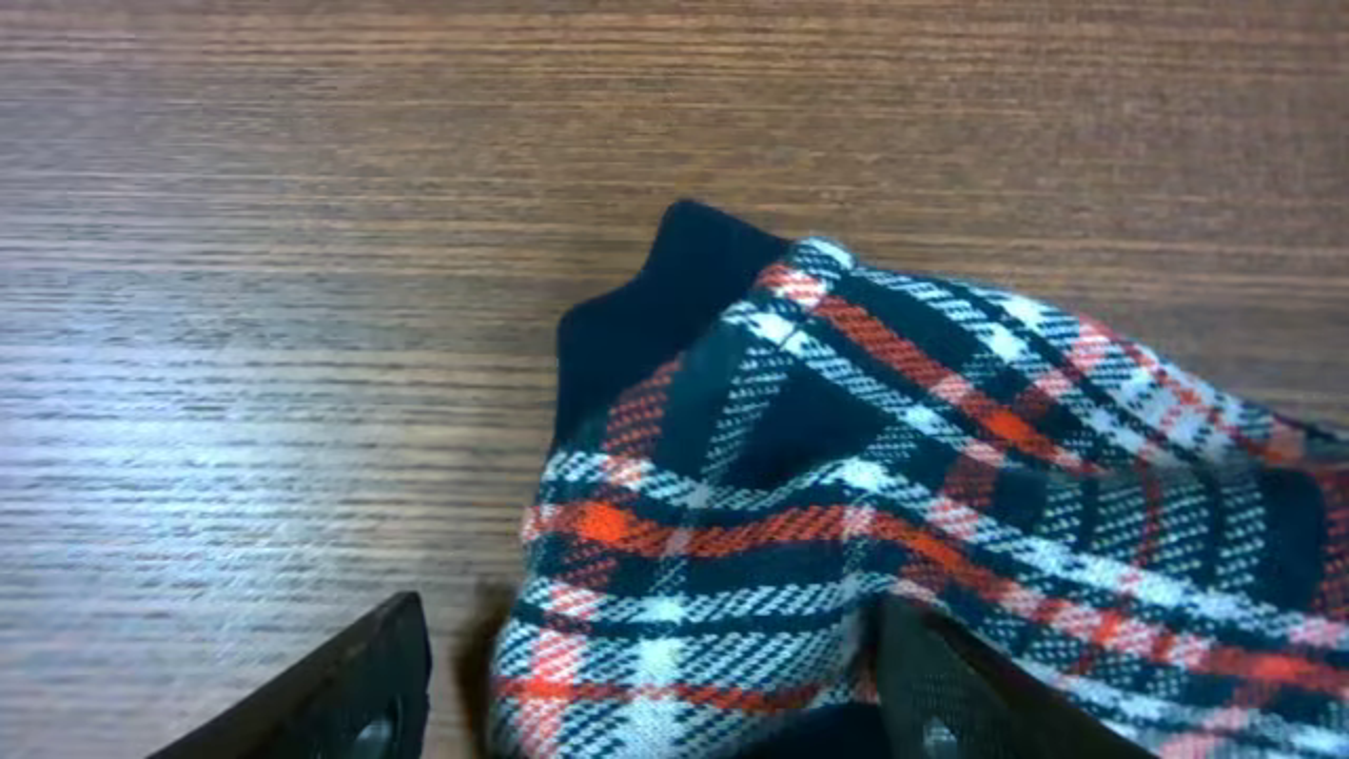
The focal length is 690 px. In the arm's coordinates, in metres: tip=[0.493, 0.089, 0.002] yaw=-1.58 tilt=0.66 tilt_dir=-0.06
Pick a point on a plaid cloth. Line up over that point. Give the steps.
Plaid cloth: at (907, 435)
Going straight down, the gripper lands at: (666, 627)
Error right in the image ≈ 0.038 m
Error up in the image ≈ 0.028 m
Image right, in the arm's axes = (cos(yaw), sin(yaw)) = (cos(-1.58), sin(-1.58)) = (-0.009, -1.000)
Image up, in the arm's axes = (-sin(yaw), cos(yaw)) = (1.000, -0.009)
Move = error right × image right + error up × image up = 0.038 × (-0.009, -1.000) + 0.028 × (1.000, -0.009) = (0.028, -0.038) m
New position = tip + move = (0.493, 0.089) + (0.028, -0.038) = (0.521, 0.051) m
Length of the move = √(0.028² + (-0.038)²) = 0.047 m
Lined up before moving (within 0.02 m)? 0.047 ≥ 0.02, so no
